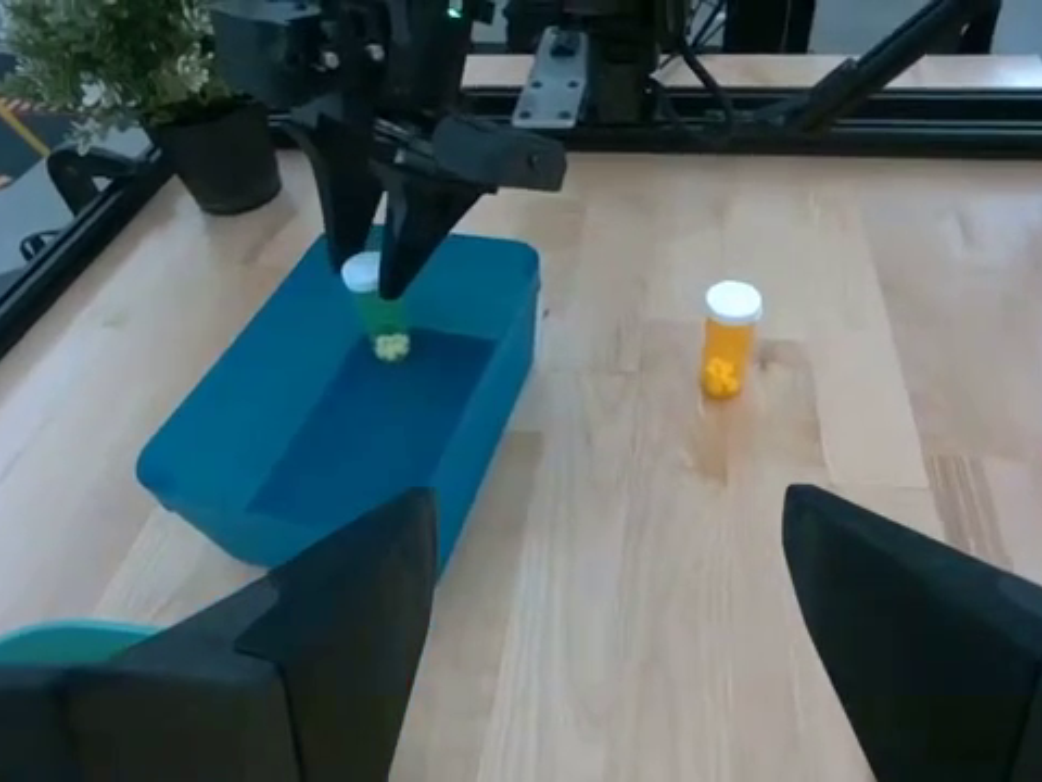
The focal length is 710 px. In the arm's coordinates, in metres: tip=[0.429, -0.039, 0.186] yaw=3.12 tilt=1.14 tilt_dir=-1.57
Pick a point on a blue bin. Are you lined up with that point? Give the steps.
Blue bin: pixel (311, 431)
Where the gripper would land if lowered vertically: below the picture
Error right in the picture ≈ -0.148 m
Error up in the picture ≈ 0.189 m
Picture right, in the arm's axes = (cos(yaw), sin(yaw)) = (cos(3.12), sin(3.12)) = (-1.000, 0.022)
Picture up, in the arm's axes = (-sin(yaw), cos(yaw)) = (-0.022, -1.000)
Move = error right × picture right + error up × picture up = -0.148 × (-1.000, 0.022) + 0.189 × (-0.022, -1.000) = (0.144, -0.192) m
New position = tip + move = (0.429, -0.039) + (0.144, -0.192) = (0.573, -0.231) m
Length of the move = √(0.144² + (-0.192)²) = 0.240 m
Lined up (within 0.02 m)? 0.240 ≥ 0.02, so no
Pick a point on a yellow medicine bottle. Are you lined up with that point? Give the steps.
Yellow medicine bottle: pixel (730, 300)
Where the gripper would land if lowered vertically: below the picture
Error right in the picture ≈ 0.069 m
Error up in the picture ≈ 0.205 m
Picture right, in the arm's axes = (cos(yaw), sin(yaw)) = (cos(3.12), sin(3.12)) = (-1.000, 0.022)
Picture up, in the arm's axes = (-sin(yaw), cos(yaw)) = (-0.022, -1.000)
Move = error right × picture right + error up × picture up = 0.069 × (-1.000, 0.022) + 0.205 × (-0.022, -1.000) = (-0.074, -0.203) m
New position = tip + move = (0.429, -0.039) + (-0.074, -0.203) = (0.355, -0.242) m
Length of the move = √((-0.074)² + (-0.203)²) = 0.216 m
Lined up (within 0.02 m)? 0.216 ≥ 0.02, so no
